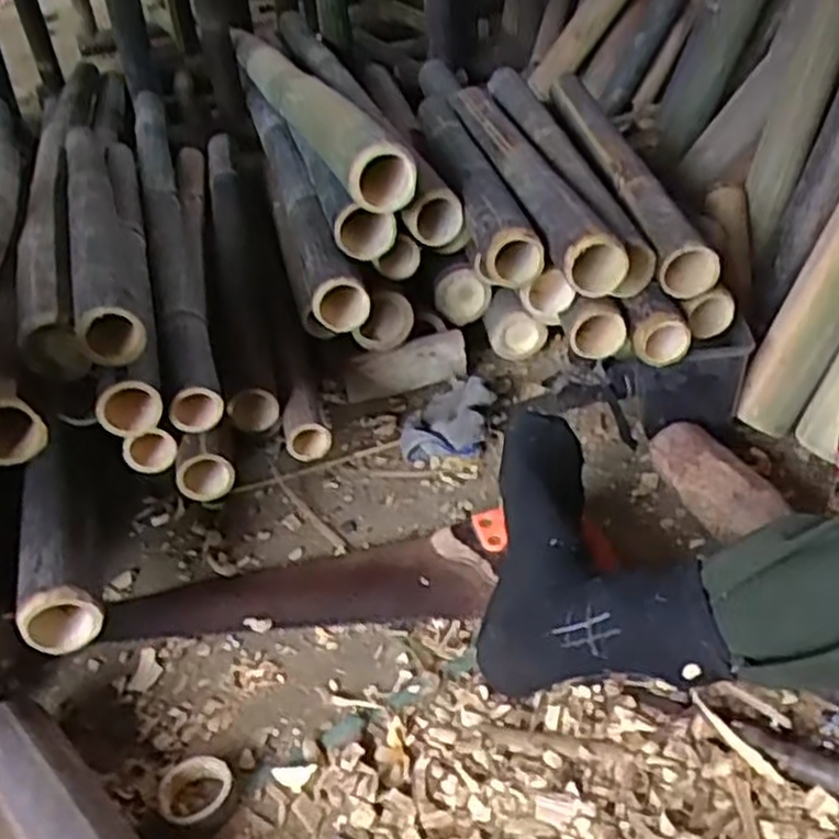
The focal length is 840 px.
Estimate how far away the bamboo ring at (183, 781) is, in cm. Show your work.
Edge pixels: (157, 791), (231, 791)
True span ≈ 5.5 cm
Span in the image = 231 − 157 = 74 px
Depth = focal length × true span / span in the image = 840 × 5.5 / 74 = 62.4 cm
